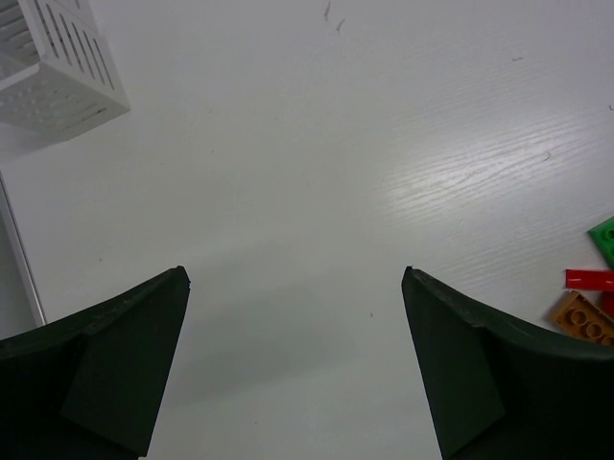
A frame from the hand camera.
**Would the red block at (582, 280) be left of centre in a horizontally flipped copy of this image?
Options: no | yes**
yes

**Which way should the gripper drift, left or right, to bump into the white bin at (60, 85)?
Options: right | left**
left

